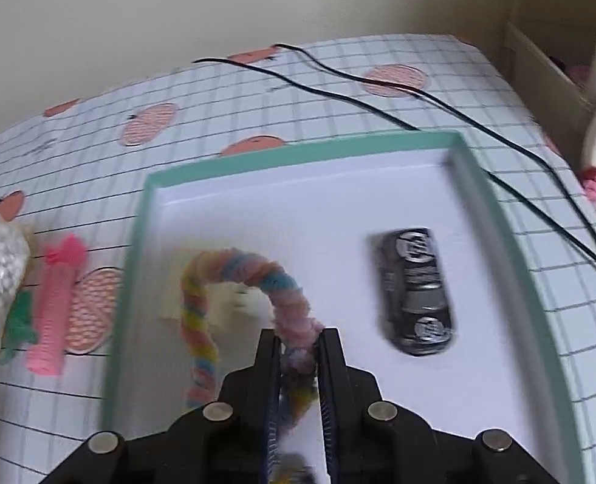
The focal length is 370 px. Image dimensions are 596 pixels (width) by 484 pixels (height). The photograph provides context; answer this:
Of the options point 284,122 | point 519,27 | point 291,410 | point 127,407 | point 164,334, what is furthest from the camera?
point 519,27

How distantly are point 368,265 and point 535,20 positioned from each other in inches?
18.20

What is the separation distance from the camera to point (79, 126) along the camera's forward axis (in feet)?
1.296

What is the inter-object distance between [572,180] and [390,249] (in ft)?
0.602

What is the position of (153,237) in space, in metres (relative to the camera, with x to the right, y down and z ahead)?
(-0.102, -0.003, 0.251)

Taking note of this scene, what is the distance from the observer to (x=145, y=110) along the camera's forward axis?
379mm

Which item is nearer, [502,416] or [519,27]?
[502,416]

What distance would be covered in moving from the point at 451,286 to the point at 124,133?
0.347 metres

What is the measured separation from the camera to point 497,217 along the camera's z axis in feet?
0.660

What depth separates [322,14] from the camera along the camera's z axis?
1.371ft

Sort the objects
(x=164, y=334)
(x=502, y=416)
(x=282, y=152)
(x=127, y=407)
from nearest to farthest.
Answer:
(x=502, y=416)
(x=127, y=407)
(x=164, y=334)
(x=282, y=152)

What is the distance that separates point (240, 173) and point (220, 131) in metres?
0.088

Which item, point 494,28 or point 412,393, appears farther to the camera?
point 494,28

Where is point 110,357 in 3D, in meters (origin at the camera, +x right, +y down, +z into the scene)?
(-0.105, 0.065, 0.184)

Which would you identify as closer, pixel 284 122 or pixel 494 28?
pixel 284 122

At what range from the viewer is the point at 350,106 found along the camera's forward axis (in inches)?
12.70

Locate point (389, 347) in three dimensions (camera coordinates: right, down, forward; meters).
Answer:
(0.049, 0.056, 0.190)

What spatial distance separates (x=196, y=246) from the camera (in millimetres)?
249

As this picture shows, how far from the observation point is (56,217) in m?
0.298

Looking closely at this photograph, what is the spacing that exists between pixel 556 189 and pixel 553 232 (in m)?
0.045

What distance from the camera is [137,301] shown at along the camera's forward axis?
0.219 meters

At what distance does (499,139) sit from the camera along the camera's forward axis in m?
0.274

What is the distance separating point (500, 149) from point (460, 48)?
18.9 centimetres
